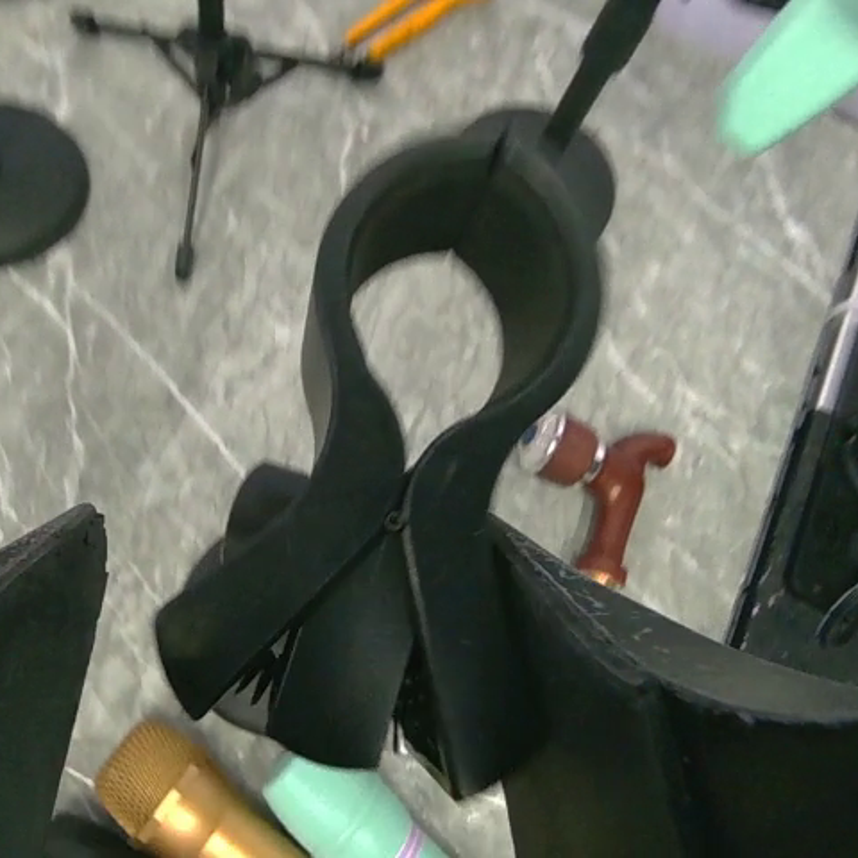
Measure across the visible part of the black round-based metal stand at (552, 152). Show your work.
True span ≈ 9.4 cm
Endpoints: (494, 110), (614, 198)
Span in the image = √((614 - 494)² + (198 - 110)²) = 149 px
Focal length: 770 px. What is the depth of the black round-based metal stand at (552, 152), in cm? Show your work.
Distance from the camera = focal length · true span / span in the image = 770 · 9.4 / 149 = 48.6 cm
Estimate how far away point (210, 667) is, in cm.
10.2
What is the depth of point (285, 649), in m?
0.11
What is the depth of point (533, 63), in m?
0.52
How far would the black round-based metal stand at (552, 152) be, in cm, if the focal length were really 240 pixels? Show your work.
Distance from the camera = focal length · true span / span in the image = 240 · 9.4 / 149 = 15.1 cm
